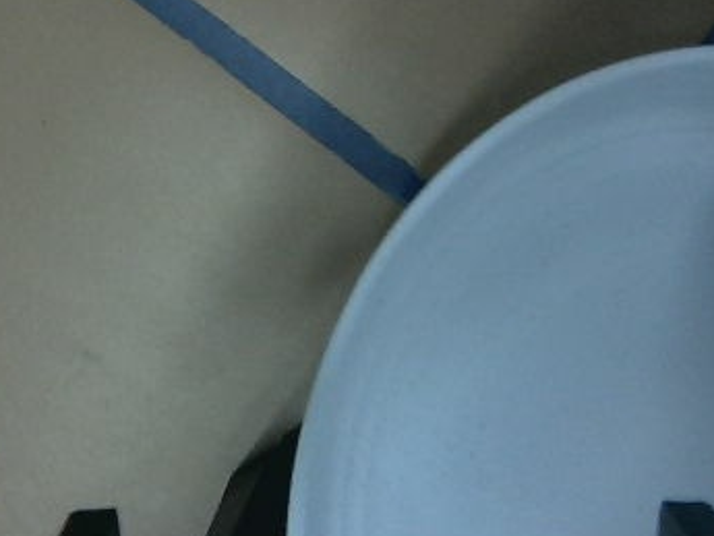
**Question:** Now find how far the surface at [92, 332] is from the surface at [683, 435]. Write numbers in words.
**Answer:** Six inches.

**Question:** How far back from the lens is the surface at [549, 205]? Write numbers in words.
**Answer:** Nine inches.

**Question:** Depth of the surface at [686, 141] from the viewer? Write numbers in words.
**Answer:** Eight inches.

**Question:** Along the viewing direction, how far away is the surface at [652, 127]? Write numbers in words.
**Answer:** Eight inches.

